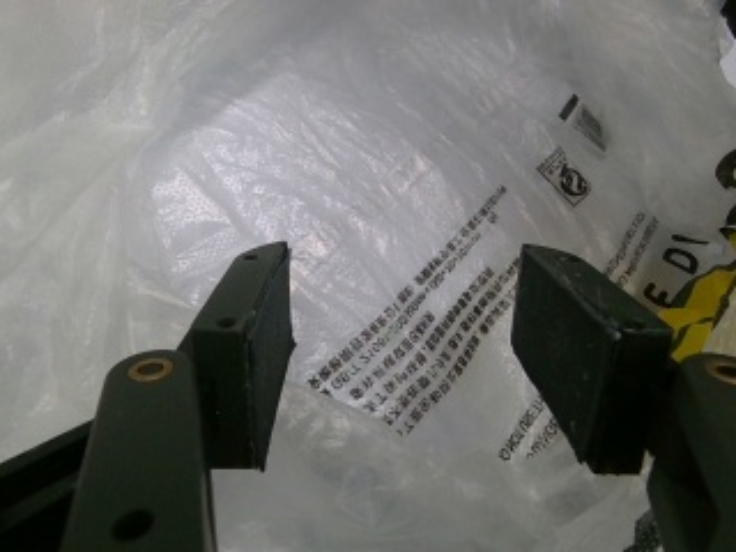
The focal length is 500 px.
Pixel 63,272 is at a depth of 12 centimeters.
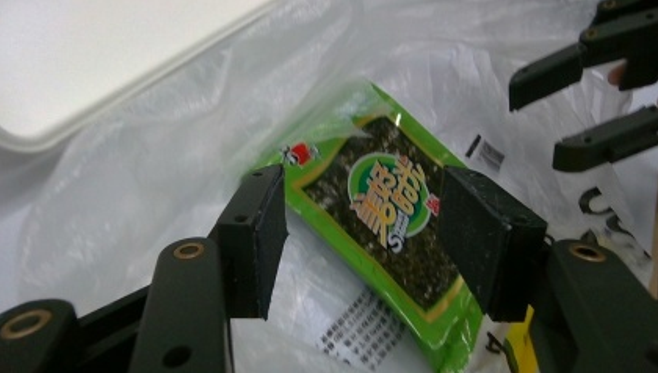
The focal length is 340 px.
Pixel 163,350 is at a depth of 5 centimeters.
